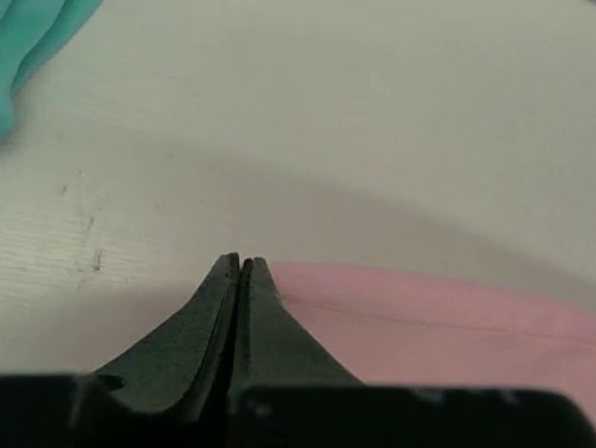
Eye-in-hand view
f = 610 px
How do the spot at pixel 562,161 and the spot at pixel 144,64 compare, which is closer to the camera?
The spot at pixel 144,64
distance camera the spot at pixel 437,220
0.397 meters
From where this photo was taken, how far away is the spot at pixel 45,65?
0.315 meters
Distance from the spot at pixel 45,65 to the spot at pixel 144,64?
0.053 meters
